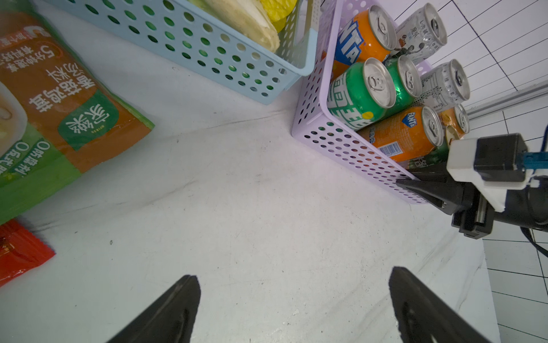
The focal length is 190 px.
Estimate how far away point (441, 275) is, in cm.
43.0
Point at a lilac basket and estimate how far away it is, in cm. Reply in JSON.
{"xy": [318, 129], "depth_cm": 23.8}
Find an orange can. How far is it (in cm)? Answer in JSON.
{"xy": [408, 135], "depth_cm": 26.1}
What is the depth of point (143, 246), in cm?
16.8
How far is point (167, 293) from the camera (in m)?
0.08
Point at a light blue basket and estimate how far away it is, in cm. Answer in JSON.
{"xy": [168, 26], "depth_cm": 16.5}
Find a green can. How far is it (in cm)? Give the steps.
Pixel: (362, 91)
Edge pixels: (344, 73), (381, 118)
Size in pixels = √((381 − 344)² + (118 − 73)²) = 58 px
Real size ≈ 7.1 cm
Depth = focal length × real size / size in pixels = 190 × 7.1 / 58 = 23.3 cm
